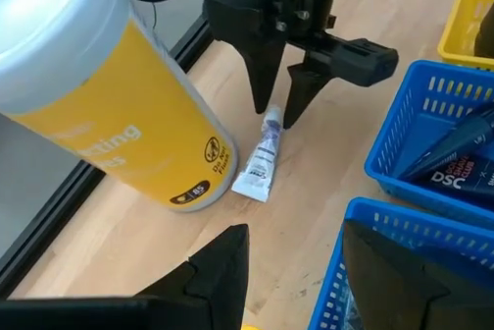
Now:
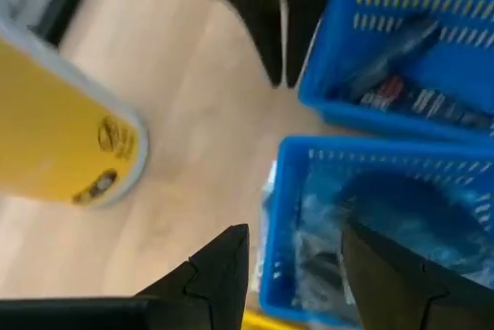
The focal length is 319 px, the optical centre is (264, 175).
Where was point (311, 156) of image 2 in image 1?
[376, 220]
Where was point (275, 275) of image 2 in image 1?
[323, 324]
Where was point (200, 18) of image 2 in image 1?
hidden
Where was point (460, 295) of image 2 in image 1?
on the gripper
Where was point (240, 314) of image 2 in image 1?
on the gripper
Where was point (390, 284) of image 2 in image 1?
on the gripper
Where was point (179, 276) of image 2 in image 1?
on the gripper
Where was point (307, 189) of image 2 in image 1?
hidden
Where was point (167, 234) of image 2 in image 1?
hidden
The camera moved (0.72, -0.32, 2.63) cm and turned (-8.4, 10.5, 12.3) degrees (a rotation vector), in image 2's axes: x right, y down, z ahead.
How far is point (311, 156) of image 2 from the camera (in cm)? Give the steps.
Same point in image 1: (376, 220)
Lens distortion: small
Corrected for the turn = (376, 220) rotated by (8.4, -10.5, -12.3) degrees = (315, 155)
Disparity in x = 315 - 311 = 4 px, too small to triangulate
Estimated depth ≈ 22.1 cm
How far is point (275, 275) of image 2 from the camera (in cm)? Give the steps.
Same point in image 1: (323, 324)
Lens distortion: small
Corrected for the turn = (323, 324) rotated by (8.4, -10.5, -12.3) degrees = (286, 259)
Disparity in y = 259 - 275 = -16 px
Pixels from centre = 259 - 175 = 84 px
Depth = (focal length · move down - pixels from centre · move ahead) / disparity = (319 · (-0.32) - 84 · 2.63) / (-16) = (-102.08 - 220.92) / (-16) = -323 / (-16) = 20.2 cm
